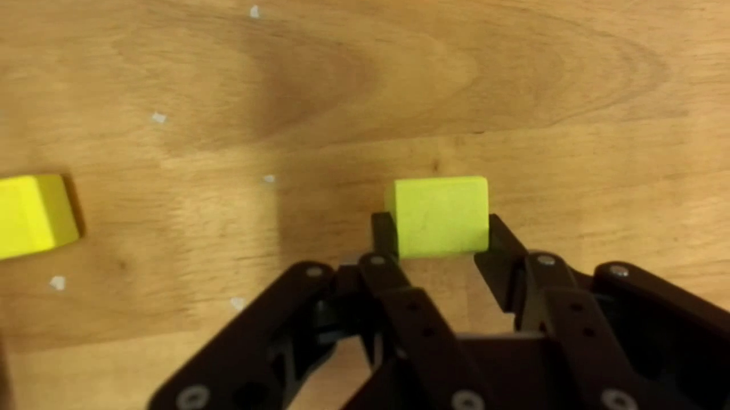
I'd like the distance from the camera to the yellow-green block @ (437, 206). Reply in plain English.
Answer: The distance between the lens and the yellow-green block @ (437, 206) is 153mm.
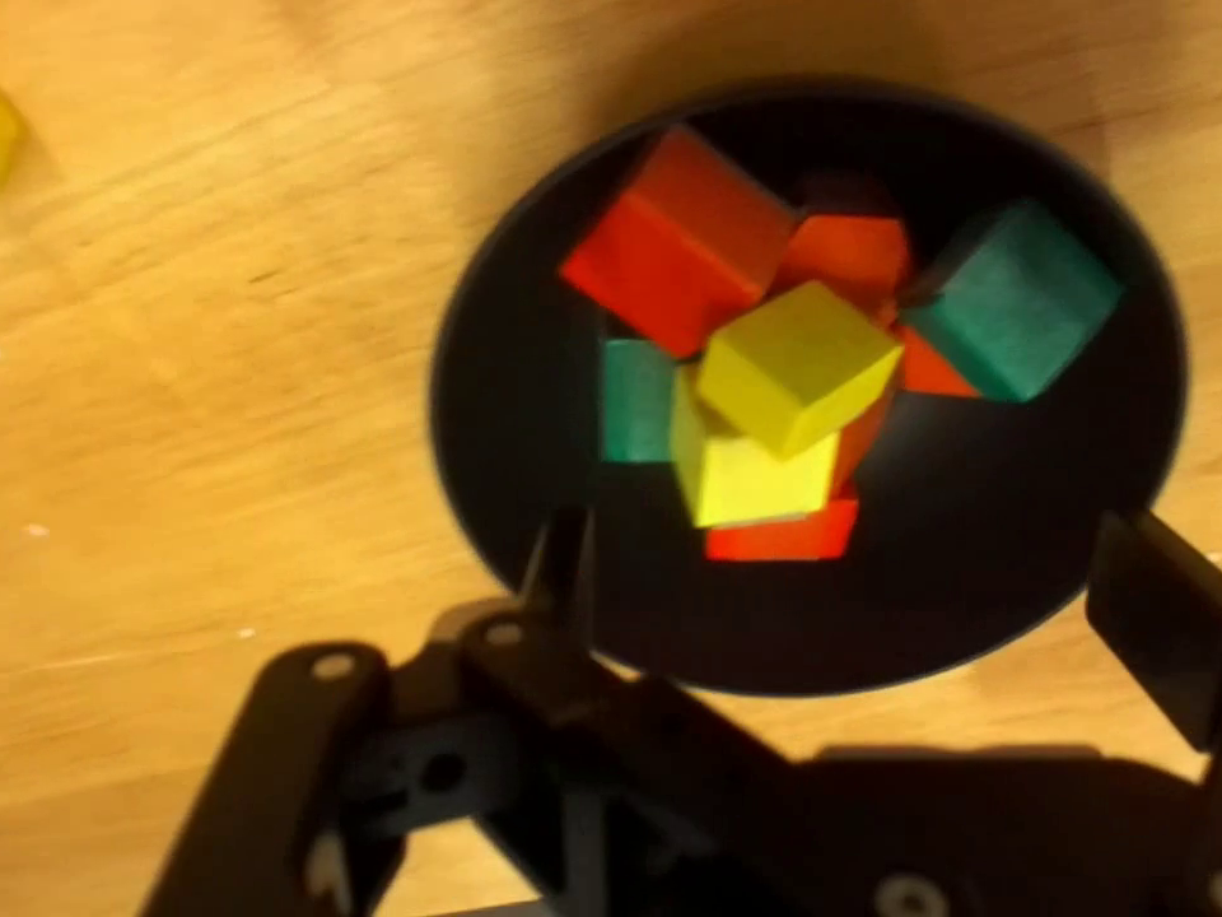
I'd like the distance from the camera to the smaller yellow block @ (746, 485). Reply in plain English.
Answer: The distance between the lens and the smaller yellow block @ (746, 485) is 227mm.
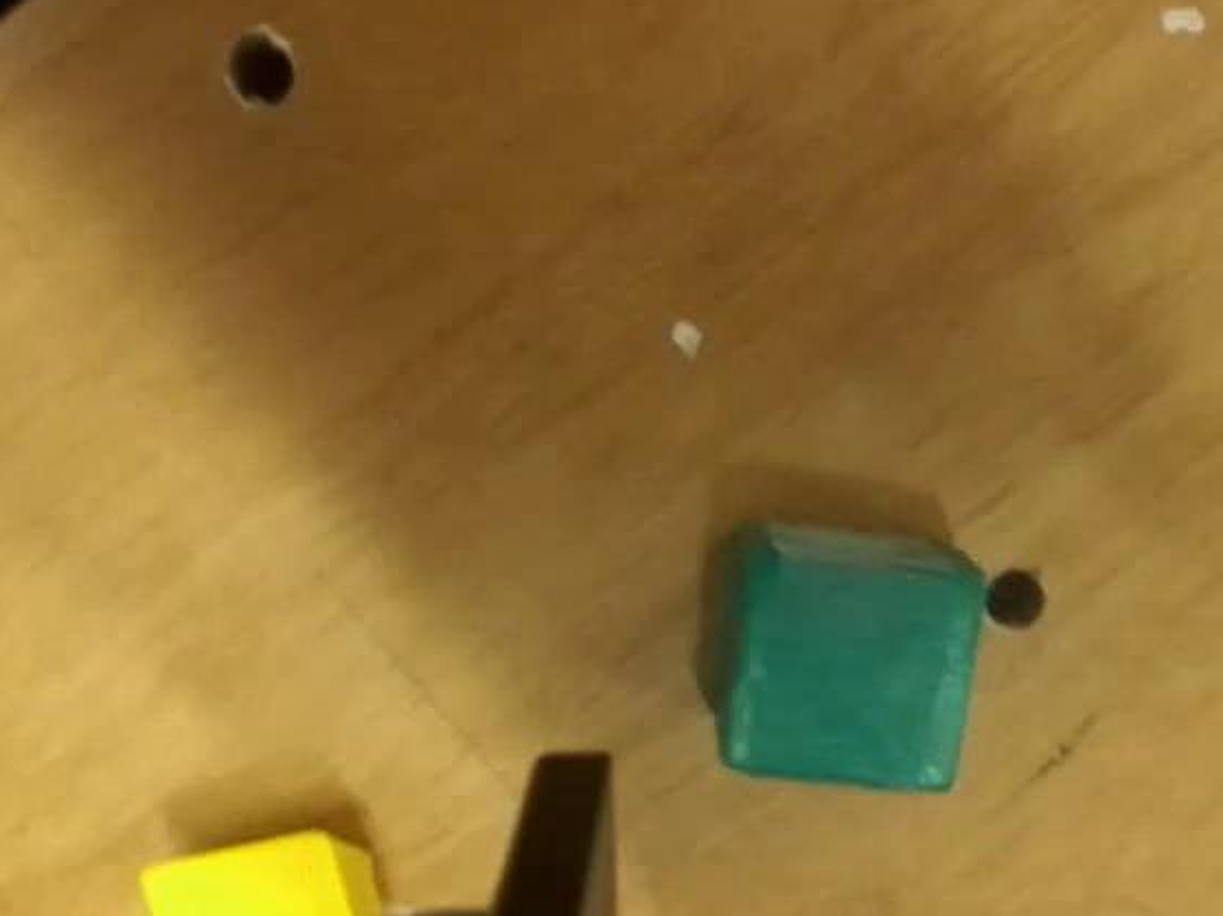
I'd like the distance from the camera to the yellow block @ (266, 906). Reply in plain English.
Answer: The distance between the lens and the yellow block @ (266, 906) is 232mm.
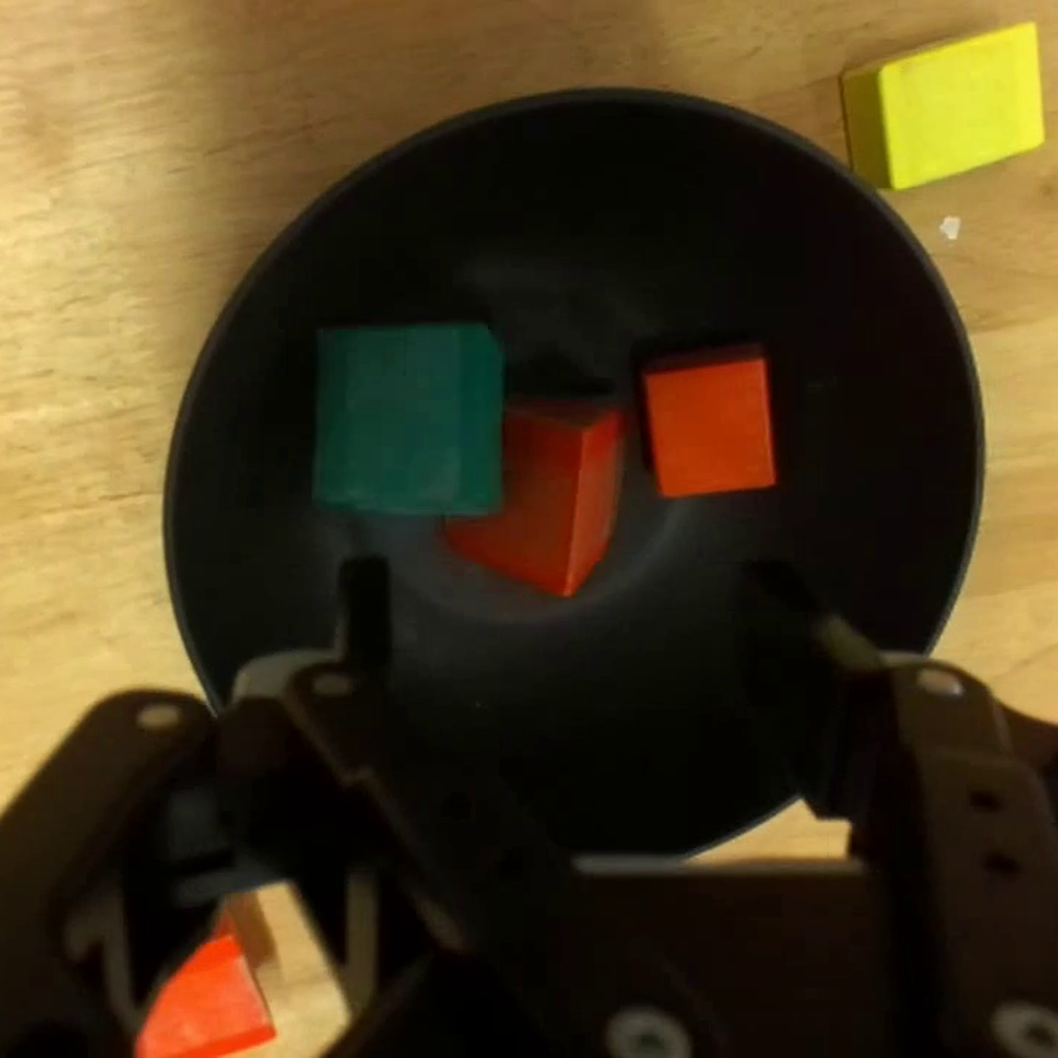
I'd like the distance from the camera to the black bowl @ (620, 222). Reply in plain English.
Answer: The distance between the lens and the black bowl @ (620, 222) is 249mm.
